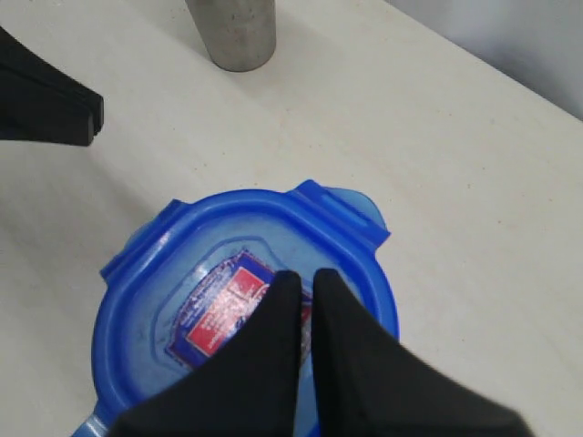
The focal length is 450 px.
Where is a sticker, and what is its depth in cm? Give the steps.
Location: (223, 314)
Opposite edges: (177, 359), (255, 258)
Apparent size = √((255 − 177)² + (359 − 258)²) = 128 px
True size ≈ 3.4 cm
Depth = focal length × true size / apparent size = 450 × 3.4 / 128 = 12.0 cm
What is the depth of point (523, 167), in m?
0.33
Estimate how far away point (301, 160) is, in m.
0.35
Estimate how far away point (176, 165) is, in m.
0.35
